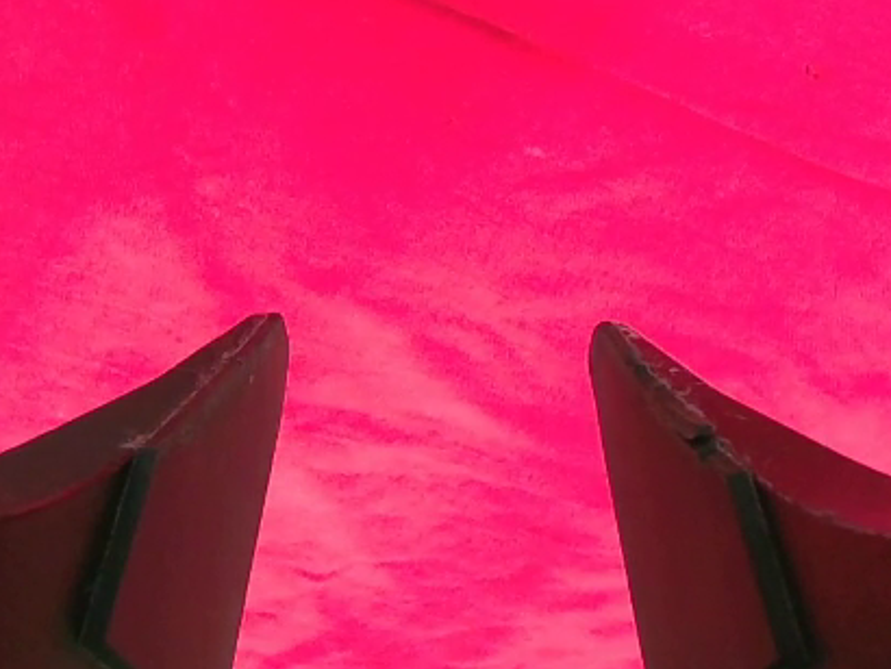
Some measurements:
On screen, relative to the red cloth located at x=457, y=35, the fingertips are lower.
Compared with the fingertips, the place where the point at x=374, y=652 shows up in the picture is lower.
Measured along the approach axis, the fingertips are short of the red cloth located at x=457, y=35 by 8 centimetres.
